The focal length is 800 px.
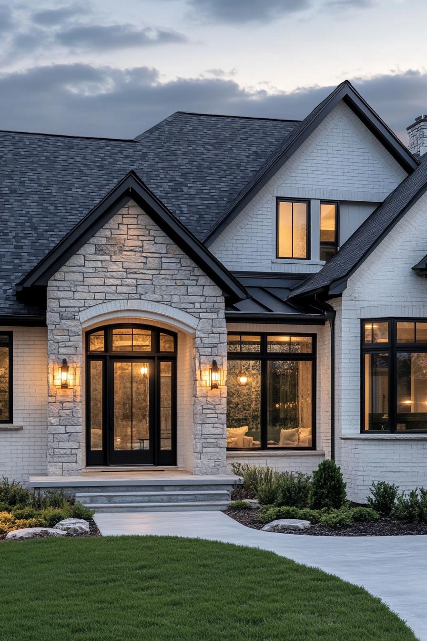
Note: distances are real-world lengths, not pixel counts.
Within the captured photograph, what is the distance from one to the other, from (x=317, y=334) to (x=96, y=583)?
10032mm

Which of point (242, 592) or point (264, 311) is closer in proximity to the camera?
point (242, 592)

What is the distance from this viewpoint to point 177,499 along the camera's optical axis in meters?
14.9

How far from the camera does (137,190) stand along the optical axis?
1548cm

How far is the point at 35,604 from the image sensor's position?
773 centimetres

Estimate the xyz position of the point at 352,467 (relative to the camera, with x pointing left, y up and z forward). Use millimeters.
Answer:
(-2744, -2904, 15891)

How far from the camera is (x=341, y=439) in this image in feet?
53.2

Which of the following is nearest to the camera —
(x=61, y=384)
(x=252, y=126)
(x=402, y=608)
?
(x=402, y=608)

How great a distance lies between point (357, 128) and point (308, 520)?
1038 cm

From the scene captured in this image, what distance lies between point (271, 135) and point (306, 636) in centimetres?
1709

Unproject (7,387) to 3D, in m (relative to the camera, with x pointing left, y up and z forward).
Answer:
(4.21, -1.36, 16.45)

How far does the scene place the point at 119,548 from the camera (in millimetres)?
10375

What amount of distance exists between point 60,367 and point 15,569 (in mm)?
6386

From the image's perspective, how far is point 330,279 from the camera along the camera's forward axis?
1638 centimetres

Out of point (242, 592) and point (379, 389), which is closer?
point (242, 592)

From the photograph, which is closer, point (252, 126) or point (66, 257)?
point (66, 257)

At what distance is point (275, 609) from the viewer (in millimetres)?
7602

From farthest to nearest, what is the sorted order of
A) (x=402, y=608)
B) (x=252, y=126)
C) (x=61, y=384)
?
(x=252, y=126), (x=61, y=384), (x=402, y=608)

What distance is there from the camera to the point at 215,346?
53.0 ft

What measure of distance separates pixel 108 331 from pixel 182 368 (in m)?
1.77

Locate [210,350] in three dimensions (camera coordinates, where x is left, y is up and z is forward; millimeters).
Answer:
(52, -596, 16109)

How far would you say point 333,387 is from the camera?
1670 centimetres

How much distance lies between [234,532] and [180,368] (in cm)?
580
